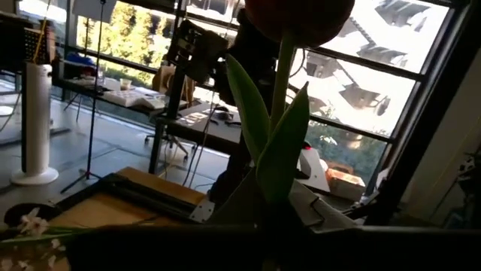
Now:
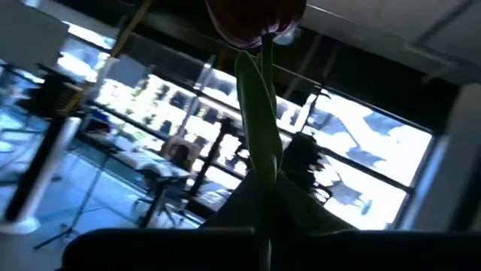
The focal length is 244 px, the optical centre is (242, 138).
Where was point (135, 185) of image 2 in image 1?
[141, 124]
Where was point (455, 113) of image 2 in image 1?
out of view
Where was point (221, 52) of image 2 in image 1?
out of view
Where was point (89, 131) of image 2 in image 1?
[73, 77]
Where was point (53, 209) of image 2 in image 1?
[69, 158]
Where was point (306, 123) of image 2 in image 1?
hidden
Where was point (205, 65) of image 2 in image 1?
out of view
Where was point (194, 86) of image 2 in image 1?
[171, 6]
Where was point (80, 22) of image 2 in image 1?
out of view
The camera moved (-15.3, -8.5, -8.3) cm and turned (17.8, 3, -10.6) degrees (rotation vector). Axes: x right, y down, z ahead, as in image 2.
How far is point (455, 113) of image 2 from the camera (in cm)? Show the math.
In image 1: out of view, so can't triangulate
Depth ≈ 301.1 cm
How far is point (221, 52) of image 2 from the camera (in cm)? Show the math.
In image 1: out of view, so can't triangulate
Depth ≈ 353.5 cm
